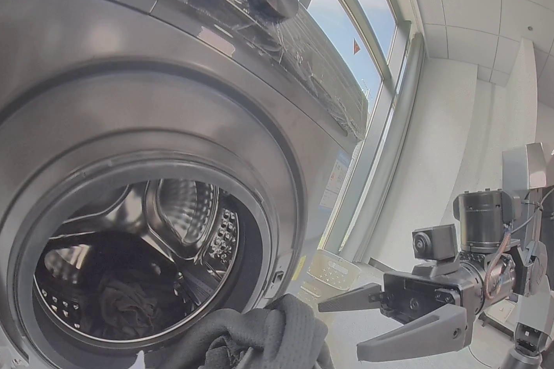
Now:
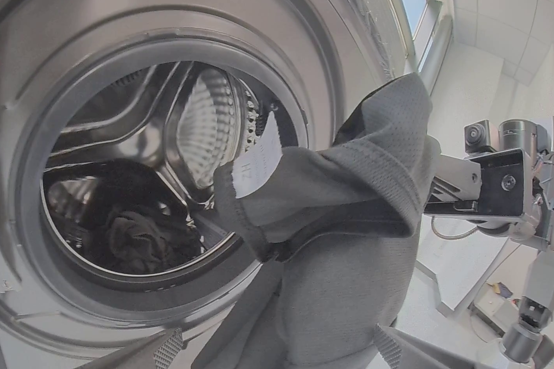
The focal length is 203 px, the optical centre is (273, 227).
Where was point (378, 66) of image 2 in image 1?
[333, 123]
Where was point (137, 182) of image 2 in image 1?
[124, 247]
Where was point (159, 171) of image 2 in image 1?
[144, 236]
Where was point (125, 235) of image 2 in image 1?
[113, 306]
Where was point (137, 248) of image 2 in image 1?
[125, 316]
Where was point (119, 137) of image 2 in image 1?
[103, 210]
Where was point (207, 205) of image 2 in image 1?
[195, 260]
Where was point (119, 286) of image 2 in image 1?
[112, 352]
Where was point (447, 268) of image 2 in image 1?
hidden
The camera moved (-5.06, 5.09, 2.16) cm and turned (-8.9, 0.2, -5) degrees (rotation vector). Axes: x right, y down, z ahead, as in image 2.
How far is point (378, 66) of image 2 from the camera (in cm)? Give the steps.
Match in image 1: (333, 123)
Lens distortion: too large to triangulate
Estimated depth ≈ 23.1 cm
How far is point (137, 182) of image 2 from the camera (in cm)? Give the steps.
Match in image 1: (124, 247)
Lens distortion: too large to triangulate
Estimated depth ≈ 37.5 cm
